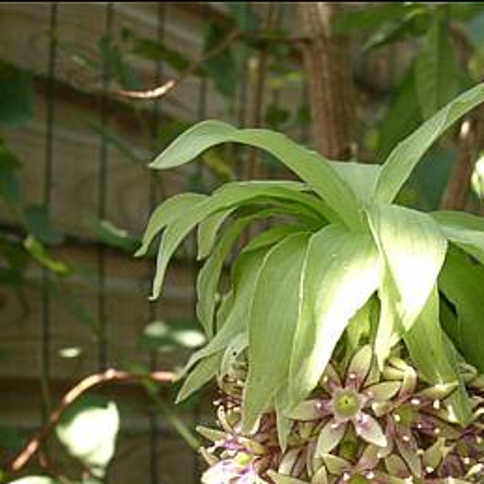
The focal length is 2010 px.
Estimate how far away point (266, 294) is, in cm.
69.5
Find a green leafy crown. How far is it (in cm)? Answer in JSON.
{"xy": [344, 268], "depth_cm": 68.1}
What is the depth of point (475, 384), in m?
0.715
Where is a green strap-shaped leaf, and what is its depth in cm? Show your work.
Pixel: (275, 148)
Edges: (180, 135), (352, 191)
Apparent size = sqrt((352 - 180)**2 + (191 - 135)**2) = 181 px
True size ~ 6.4 cm
Distance = focal length * true size / apparent size = 2010 * 6.4 / 181 = 71.1 cm
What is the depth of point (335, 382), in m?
0.690
